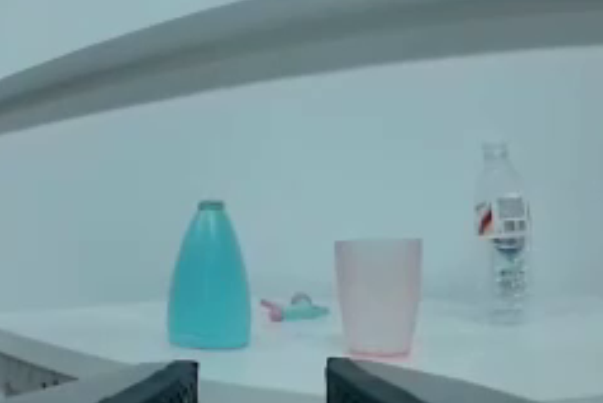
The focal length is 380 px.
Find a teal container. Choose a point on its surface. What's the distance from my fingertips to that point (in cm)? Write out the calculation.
Where the fingertips would meet: pixel (232, 355), depth ≈ 10.7 cm
Teal container: pixel (206, 313), depth ≈ 33.1 cm
Forward = object depth - fingertip depth = 33.1 - 10.7 = 22.4 cm
Right of the fingertips ≈ -3.7 cm
Down from the fingertips ≈ 7.1 cm
Distance = √(forward² + right² + down²) = √(22.4² + (-3.7)² + 7.1²) = 23.8 cm
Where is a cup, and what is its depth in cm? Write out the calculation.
Position in the image: (376, 272)
Opposite edges: (338, 297), (419, 297)
Size in the image = 419 - 338 = 81 px
Actual size ≈ 6.5 cm
Depth = focal length · actual size / size in the image = 380 · 6.5 / 81 = 30.5 cm
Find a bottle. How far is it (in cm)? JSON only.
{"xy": [500, 196], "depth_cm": 41.0}
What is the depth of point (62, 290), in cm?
118.3
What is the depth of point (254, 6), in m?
0.955
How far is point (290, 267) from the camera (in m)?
0.892
